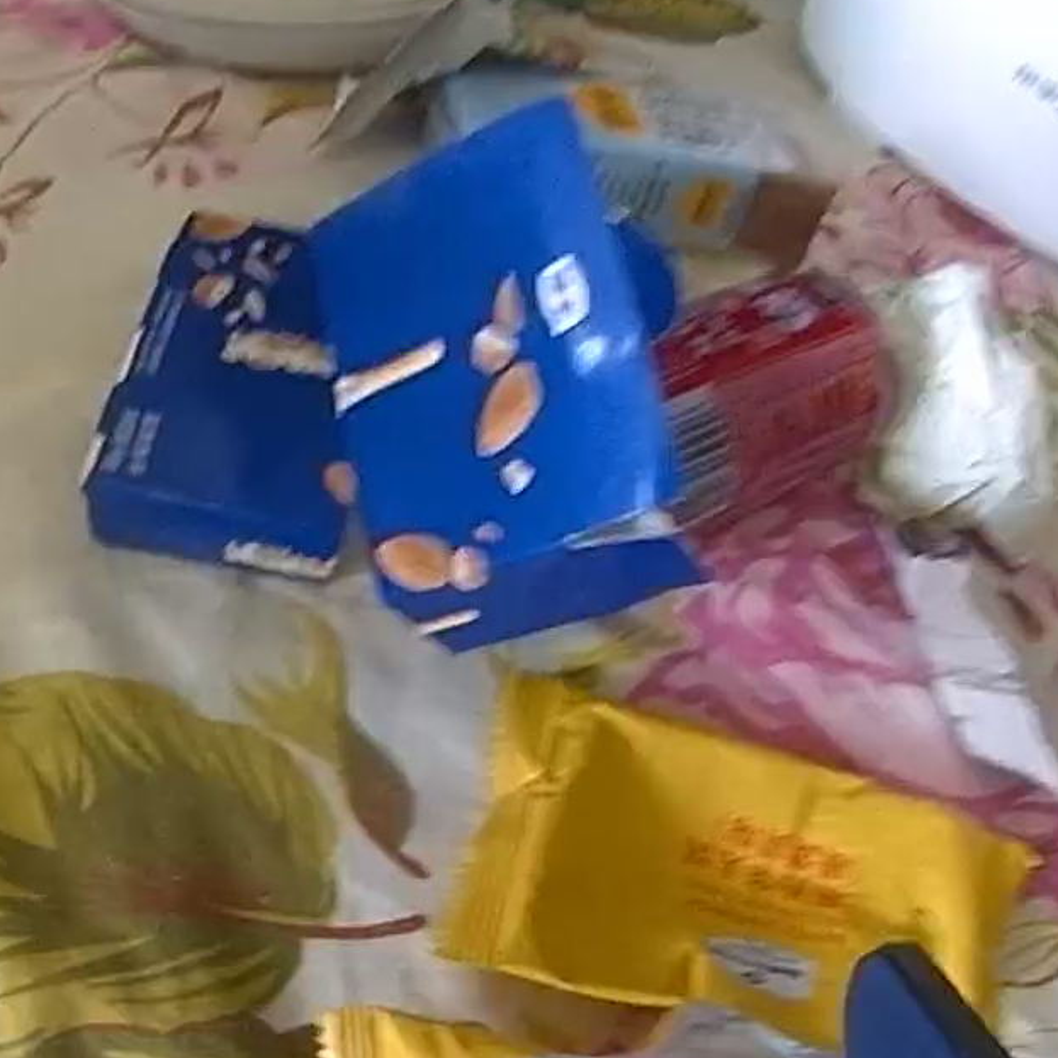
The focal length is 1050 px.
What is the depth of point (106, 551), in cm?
22.6
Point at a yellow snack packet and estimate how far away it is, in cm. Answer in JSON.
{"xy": [647, 863], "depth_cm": 20.1}
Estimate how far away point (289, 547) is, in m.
0.215
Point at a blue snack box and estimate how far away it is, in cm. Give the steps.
Position in the image: (214, 449)
Edges: (121, 371), (331, 409)
Size in the image = √((331 - 121)² + (409 - 371)²) = 213 px
Real size ≈ 4.8 cm
Depth = focal length · real size / size in the image = 1050 · 4.8 / 213 = 23.7 cm
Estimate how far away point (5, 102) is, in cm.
29.8
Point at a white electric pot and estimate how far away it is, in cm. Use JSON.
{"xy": [1045, 4], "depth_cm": 25.3}
